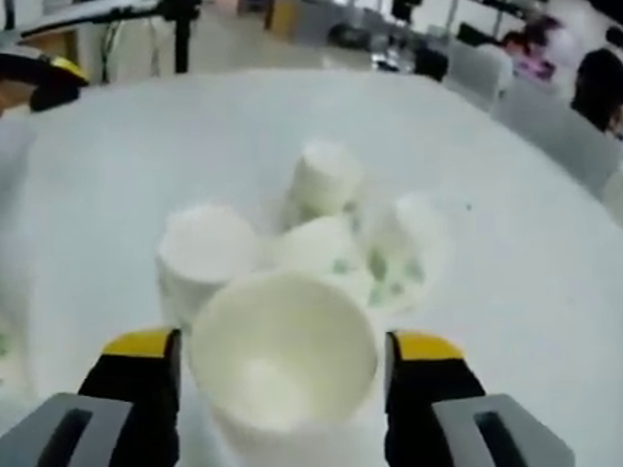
From the camera's viewpoint, is pixel (339, 60) closer in than pixel (530, 168)?
nope
From this vantage point, how far off is pixel (96, 110)? (in centimeters)
35.0
How far is pixel (359, 224) away from pixel (356, 115)? (in centimeters)
35.6
Estimate how far from the lens pixel (439, 325) is. (in centimeters)
22.9
